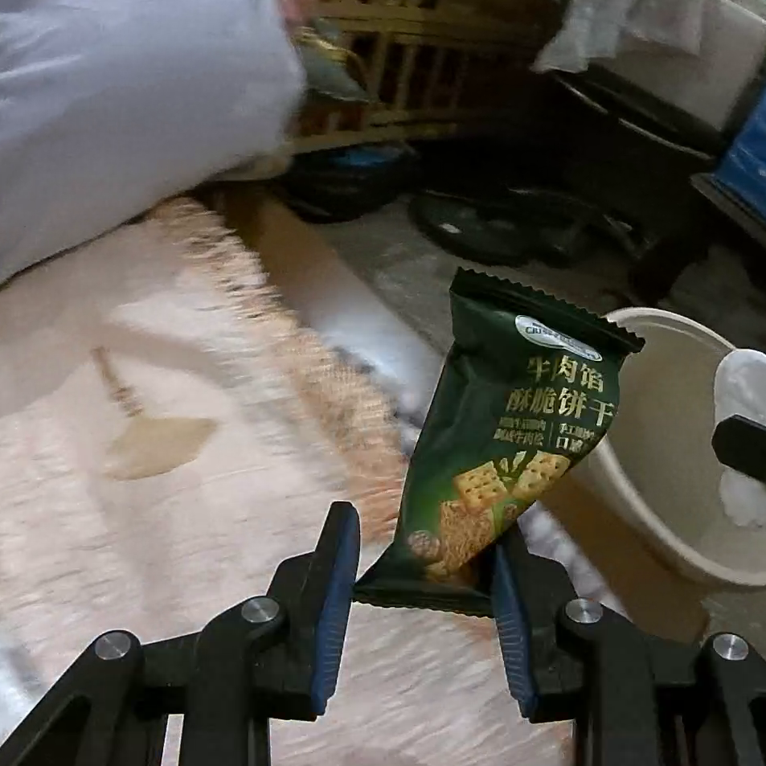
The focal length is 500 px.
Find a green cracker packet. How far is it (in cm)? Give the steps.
Location: (527, 389)
Edge pixels: (452, 610), (552, 297)
Size in pixels = sqrt((552 - 452)^2 + (610 - 297)^2) = 329 px
Actual size: about 7.7 cm
Distance = focal length * actual size / size in pixels = 500 * 7.7 / 329 = 11.7 cm
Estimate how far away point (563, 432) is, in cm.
10.5
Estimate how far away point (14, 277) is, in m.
0.258
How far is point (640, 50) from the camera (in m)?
0.855
